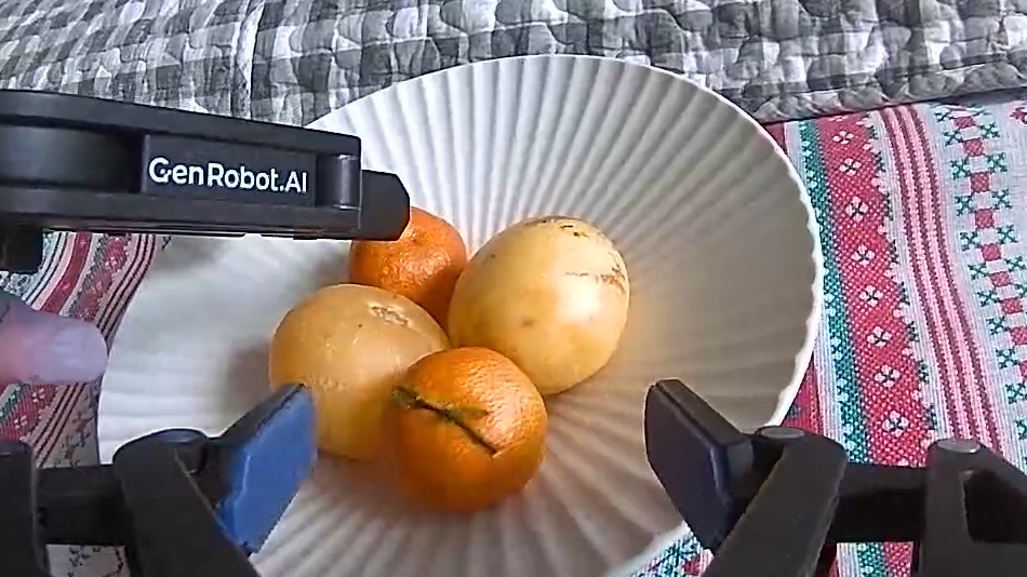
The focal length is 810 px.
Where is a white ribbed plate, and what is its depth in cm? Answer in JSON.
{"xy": [634, 151], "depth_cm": 24.7}
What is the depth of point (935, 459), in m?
0.082
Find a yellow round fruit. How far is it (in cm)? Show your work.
Pixel: (543, 297)
Edge pixels: (473, 257), (618, 339)
Apparent span = √((618 - 473)² + (339 - 257)²) = 167 px
Physical span ≈ 4.3 cm
Depth = focal length · physical span / apparent span = 810 · 4.3 / 167 = 20.9 cm
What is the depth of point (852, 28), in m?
0.253
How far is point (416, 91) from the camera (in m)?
0.293
